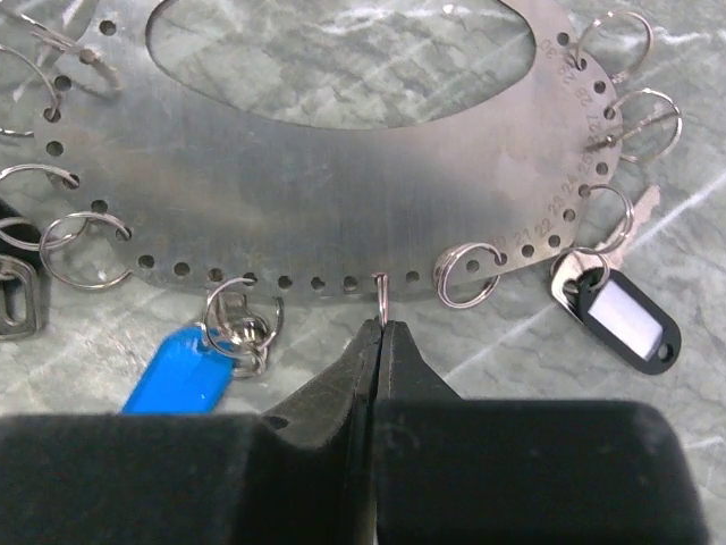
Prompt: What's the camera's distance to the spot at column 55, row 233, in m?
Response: 0.146 m

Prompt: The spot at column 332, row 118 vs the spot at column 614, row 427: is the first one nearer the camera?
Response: Nope

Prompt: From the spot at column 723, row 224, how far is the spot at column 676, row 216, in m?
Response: 0.020 m

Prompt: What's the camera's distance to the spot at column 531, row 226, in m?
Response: 0.155 m

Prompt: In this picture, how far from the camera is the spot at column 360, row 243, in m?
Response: 0.152 m

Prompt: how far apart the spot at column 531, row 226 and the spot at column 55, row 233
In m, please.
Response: 0.141 m

